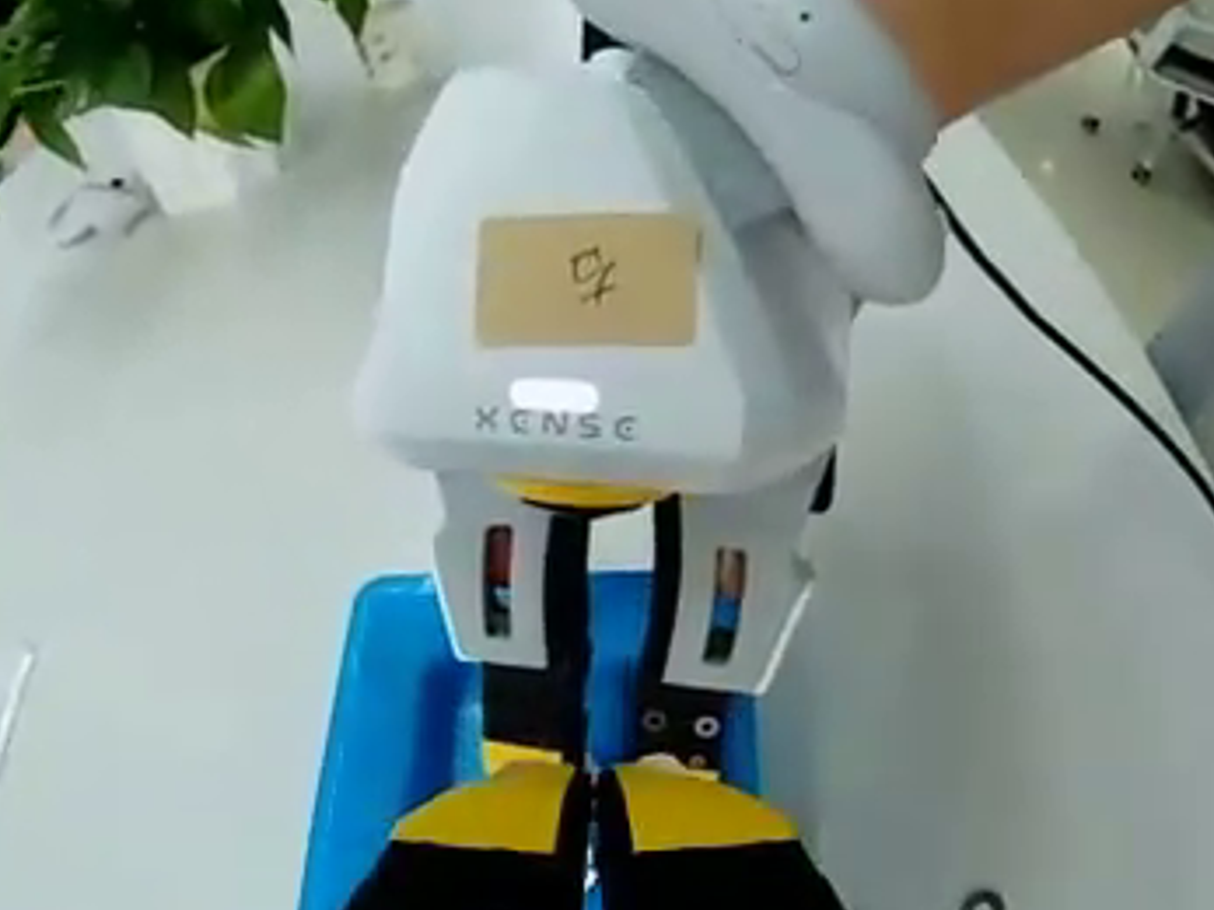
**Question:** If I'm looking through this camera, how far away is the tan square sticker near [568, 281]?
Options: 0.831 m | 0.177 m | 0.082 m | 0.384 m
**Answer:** 0.082 m

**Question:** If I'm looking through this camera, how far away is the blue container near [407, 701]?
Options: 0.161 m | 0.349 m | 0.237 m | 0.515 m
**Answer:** 0.237 m

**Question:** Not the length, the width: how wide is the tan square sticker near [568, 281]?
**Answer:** 0.015 m

